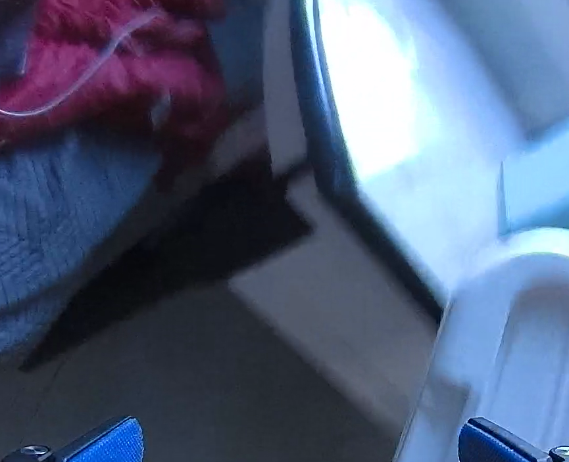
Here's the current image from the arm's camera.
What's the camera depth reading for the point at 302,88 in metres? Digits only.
0.37

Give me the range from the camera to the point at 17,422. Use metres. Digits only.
0.67

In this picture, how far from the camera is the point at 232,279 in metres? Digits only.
0.49

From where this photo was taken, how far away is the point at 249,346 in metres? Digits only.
1.08

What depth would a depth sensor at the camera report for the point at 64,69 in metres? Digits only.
0.54

